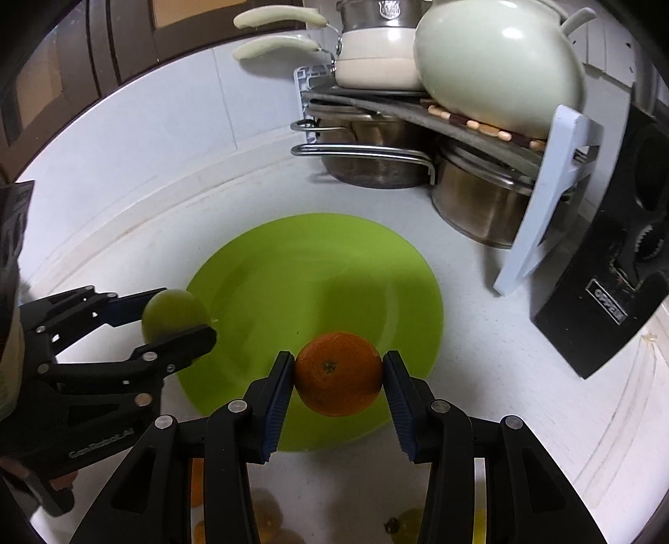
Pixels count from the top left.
Question: Camera's view: is rightward or leftward the way to push the yellow fruit at (175, 310) so it ends up touching the orange at (338, 369)?
Answer: rightward

Question: Moving the center of a region of interest from the yellow fruit at (175, 310) over to the orange at (338, 369), is the horizontal move to the left or right?
Answer: right

